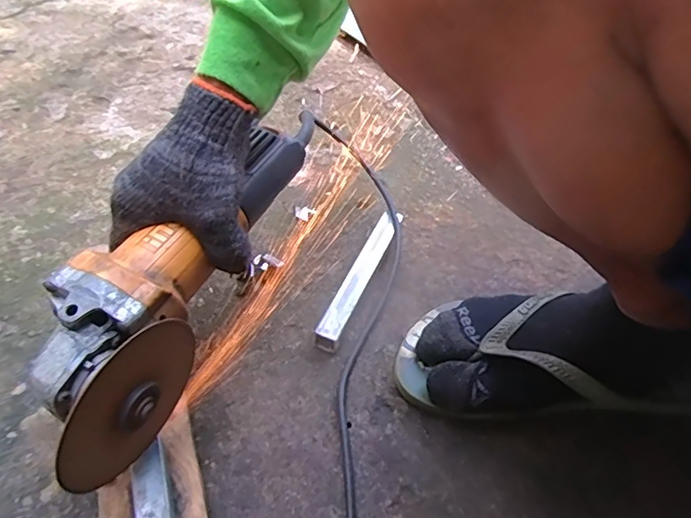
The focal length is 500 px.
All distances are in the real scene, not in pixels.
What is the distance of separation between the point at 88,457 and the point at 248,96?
235mm

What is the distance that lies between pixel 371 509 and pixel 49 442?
9.11 inches

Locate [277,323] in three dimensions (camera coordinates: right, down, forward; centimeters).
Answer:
(-5.9, 5.6, 42.7)

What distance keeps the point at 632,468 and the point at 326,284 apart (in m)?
0.282

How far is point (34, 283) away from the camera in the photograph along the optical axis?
0.441 meters

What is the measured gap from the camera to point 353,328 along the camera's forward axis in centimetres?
43.0

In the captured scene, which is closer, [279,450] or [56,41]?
[279,450]

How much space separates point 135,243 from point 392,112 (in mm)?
437

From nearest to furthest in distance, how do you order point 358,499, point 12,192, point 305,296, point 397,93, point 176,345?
point 176,345, point 358,499, point 305,296, point 12,192, point 397,93

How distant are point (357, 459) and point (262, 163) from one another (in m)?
0.233

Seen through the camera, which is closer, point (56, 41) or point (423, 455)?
point (423, 455)

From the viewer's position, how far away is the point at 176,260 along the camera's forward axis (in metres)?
0.322

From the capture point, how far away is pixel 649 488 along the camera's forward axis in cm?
35.7

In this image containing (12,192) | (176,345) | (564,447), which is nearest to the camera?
(176,345)

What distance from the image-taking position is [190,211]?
31.8cm

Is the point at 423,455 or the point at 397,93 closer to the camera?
the point at 423,455

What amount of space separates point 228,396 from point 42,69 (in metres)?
0.573

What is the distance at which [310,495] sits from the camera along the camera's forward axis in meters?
0.340

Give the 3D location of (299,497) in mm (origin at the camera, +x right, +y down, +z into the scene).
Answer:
(-31, 163, 338)

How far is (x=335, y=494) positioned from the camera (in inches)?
13.41

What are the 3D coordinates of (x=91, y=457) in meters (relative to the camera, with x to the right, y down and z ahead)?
(-0.134, 0.105, 0.262)

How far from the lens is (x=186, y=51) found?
2.407ft

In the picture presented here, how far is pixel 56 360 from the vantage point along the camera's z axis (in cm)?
26.8
